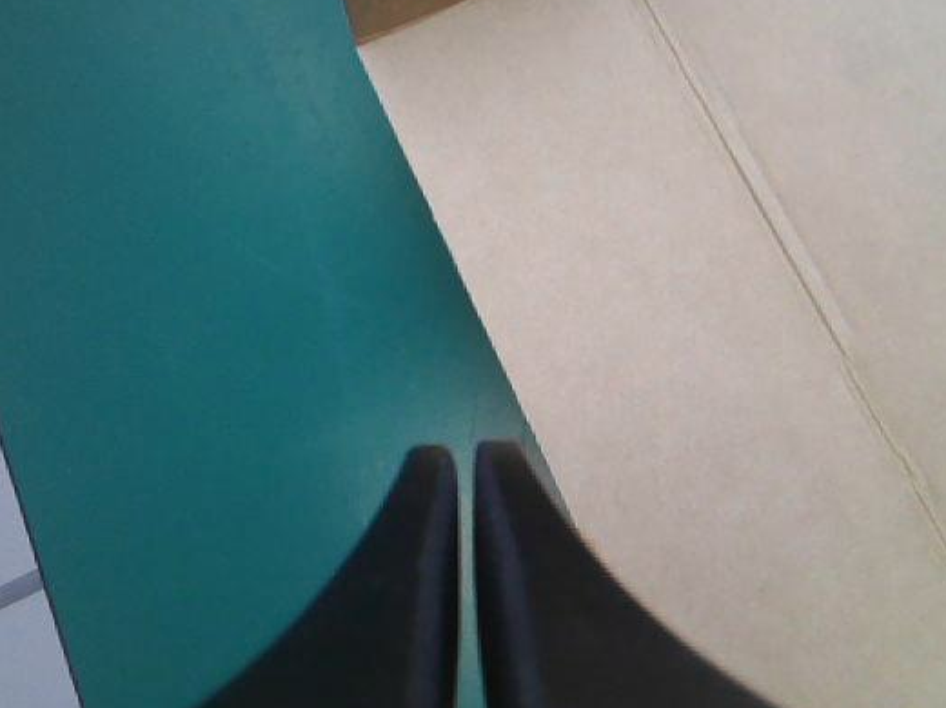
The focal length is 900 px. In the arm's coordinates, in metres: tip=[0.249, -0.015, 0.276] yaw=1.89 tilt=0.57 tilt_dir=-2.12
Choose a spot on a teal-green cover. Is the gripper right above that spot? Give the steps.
Teal-green cover: pixel (222, 324)
Where the gripper would land: (691, 396)
Gap right in the picture ~ -0.197 m
Gap up in the picture ~ 0.030 m
Picture right, in the arm's axes = (cos(yaw), sin(yaw)) = (cos(1.89), sin(1.89)) = (-0.314, 0.949)
Picture up, in the arm's axes = (-sin(yaw), cos(yaw)) = (-0.949, -0.314)
Move = gap right * picture right + gap up * picture up = -0.197 * (-0.314, 0.949) + 0.030 * (-0.949, -0.314) = (0.033, -0.196) m
Goal = tip + move = (0.249, -0.015) + (0.033, -0.196) = (0.282, -0.211) m
Length of the move = sqrt(0.033**2 + (-0.196)**2) = 0.199 m
Lined up (within 0.02 m)? 0.199 >= 0.02, so no
